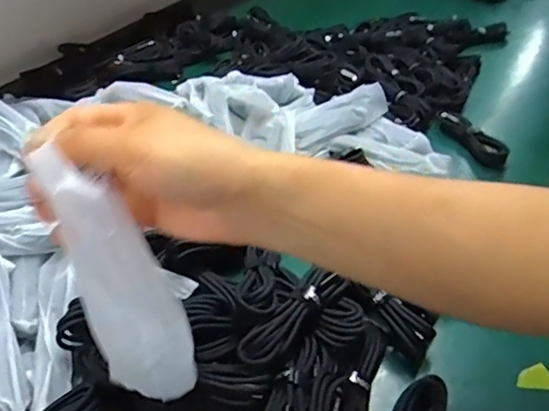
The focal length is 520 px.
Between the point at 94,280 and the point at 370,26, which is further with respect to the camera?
the point at 370,26

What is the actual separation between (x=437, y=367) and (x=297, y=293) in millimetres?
125

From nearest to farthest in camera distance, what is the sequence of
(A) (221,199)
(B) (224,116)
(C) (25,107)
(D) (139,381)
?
1. (A) (221,199)
2. (D) (139,381)
3. (B) (224,116)
4. (C) (25,107)

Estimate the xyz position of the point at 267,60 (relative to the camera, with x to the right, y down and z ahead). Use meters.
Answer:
(-0.009, -0.208, 0.738)

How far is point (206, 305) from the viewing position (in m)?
0.383

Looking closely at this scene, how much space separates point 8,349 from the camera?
35.0 centimetres

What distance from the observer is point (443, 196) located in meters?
0.275

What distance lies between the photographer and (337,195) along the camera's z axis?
0.262 meters

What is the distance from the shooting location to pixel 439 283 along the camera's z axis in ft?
0.911

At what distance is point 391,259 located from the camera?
27.4 centimetres

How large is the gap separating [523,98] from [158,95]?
2.893ft

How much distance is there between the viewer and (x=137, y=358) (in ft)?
0.907

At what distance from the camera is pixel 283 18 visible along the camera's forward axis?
1.130 m

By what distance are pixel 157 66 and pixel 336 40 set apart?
279mm

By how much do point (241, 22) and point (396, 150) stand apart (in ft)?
1.401

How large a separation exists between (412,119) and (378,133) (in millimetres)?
65

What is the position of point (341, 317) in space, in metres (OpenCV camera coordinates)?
(0.049, 0.083, 0.381)

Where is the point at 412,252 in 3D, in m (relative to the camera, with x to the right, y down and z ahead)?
(0.073, 0.025, 0.272)

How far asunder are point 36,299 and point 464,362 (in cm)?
32.6

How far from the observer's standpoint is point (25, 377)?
35.9cm

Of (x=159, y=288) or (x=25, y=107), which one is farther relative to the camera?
(x=25, y=107)

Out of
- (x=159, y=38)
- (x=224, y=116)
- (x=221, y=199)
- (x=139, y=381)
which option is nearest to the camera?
(x=221, y=199)

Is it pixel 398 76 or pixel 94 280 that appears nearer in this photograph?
pixel 94 280
